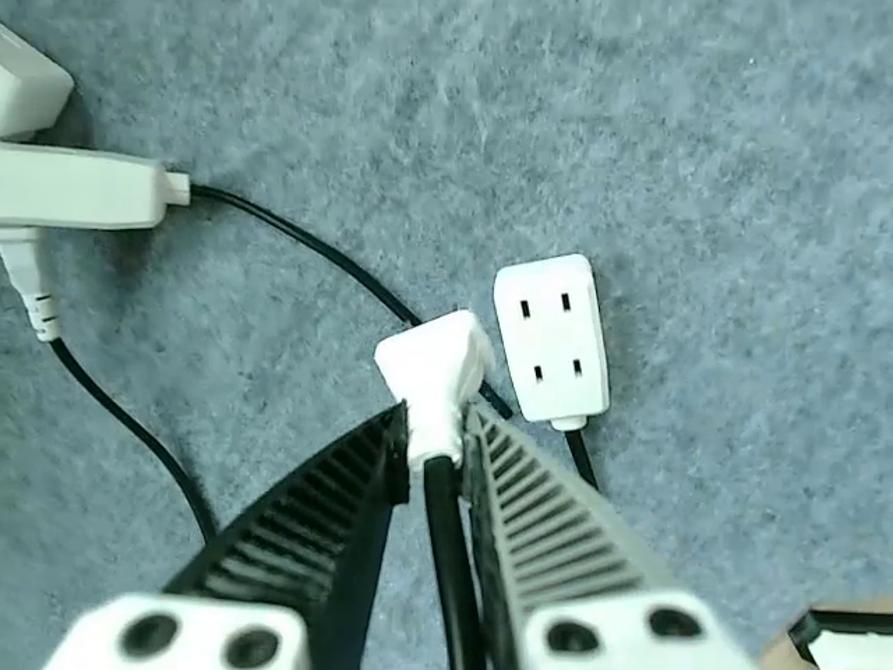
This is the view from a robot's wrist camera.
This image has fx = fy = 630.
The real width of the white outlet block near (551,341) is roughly 1.2 in.
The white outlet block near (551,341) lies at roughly 7.5 in from the camera.
